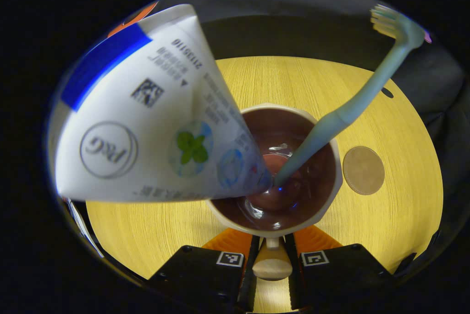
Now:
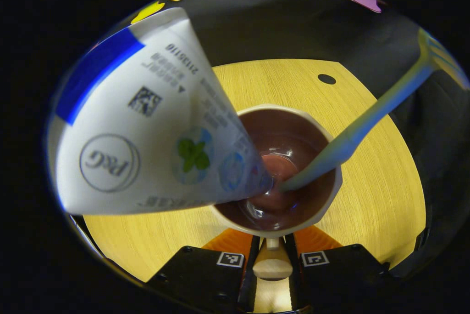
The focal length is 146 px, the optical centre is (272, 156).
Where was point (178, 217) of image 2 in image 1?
hidden
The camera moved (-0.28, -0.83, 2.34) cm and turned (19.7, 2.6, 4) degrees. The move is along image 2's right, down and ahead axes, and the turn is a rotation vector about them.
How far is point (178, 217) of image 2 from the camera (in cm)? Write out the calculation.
Same point in image 1: hidden, so can't triangulate
Depth by eye ≈ 18.6 cm
